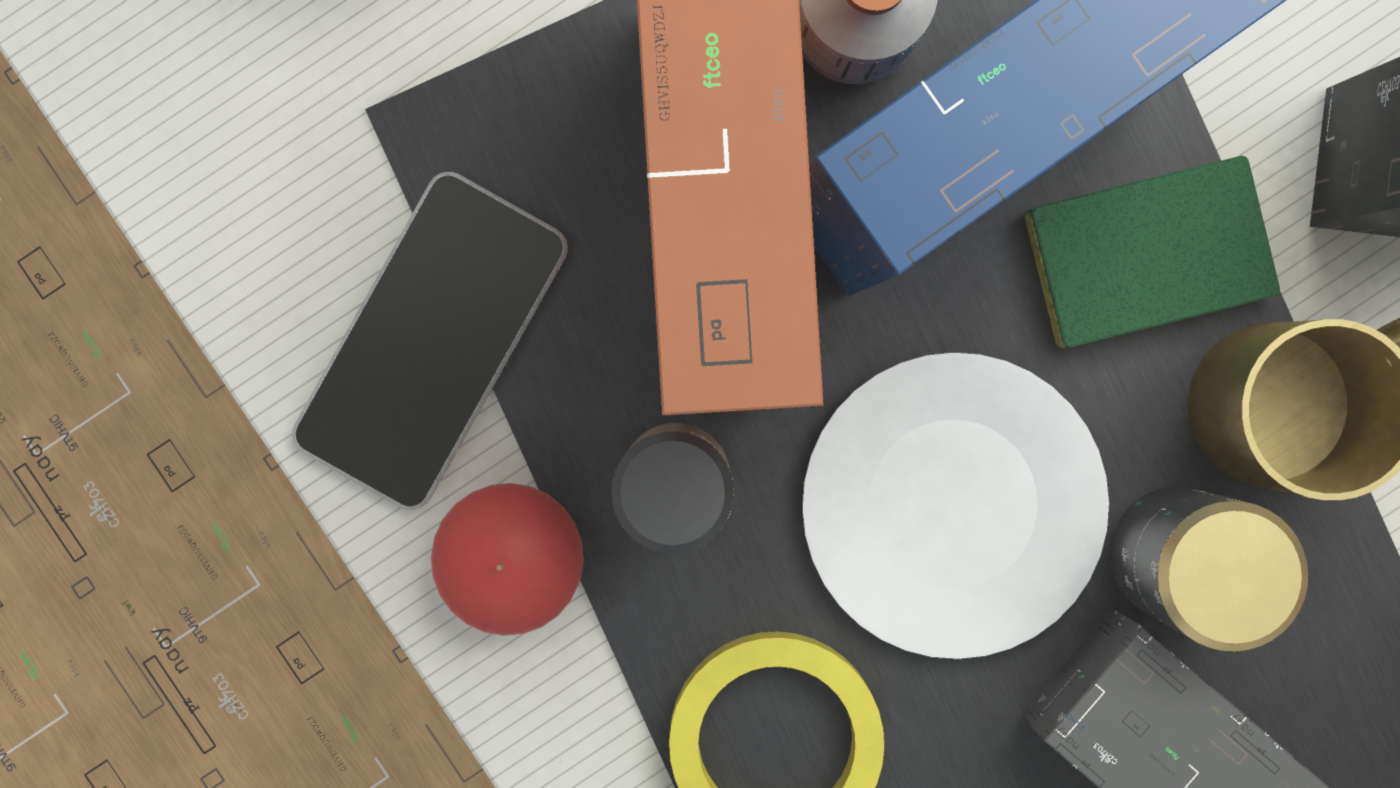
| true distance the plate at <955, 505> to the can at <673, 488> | 18.9 cm. |
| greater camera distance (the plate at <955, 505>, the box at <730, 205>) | The plate. |
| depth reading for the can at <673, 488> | 95.5 cm. |
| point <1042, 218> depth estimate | 105.9 cm. |
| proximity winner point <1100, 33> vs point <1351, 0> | Point <1100, 33>. |
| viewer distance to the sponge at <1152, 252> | 106.0 cm. |
